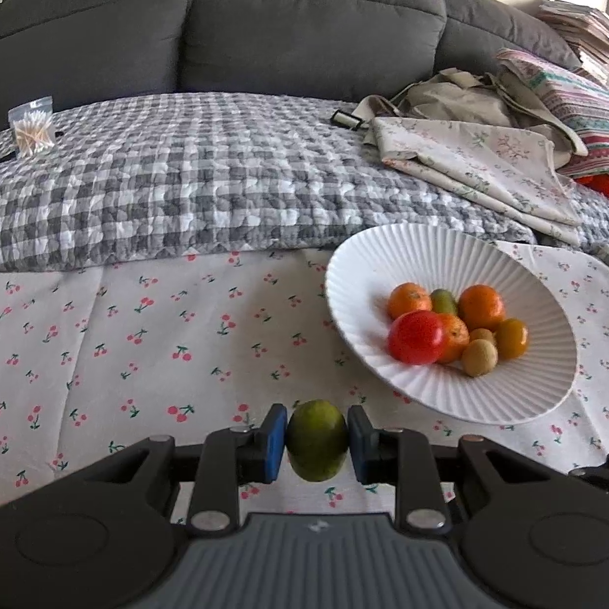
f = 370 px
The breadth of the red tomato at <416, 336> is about 3.7 centimeters.
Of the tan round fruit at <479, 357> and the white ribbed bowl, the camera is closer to the tan round fruit.
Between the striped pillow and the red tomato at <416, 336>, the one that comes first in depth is the red tomato.
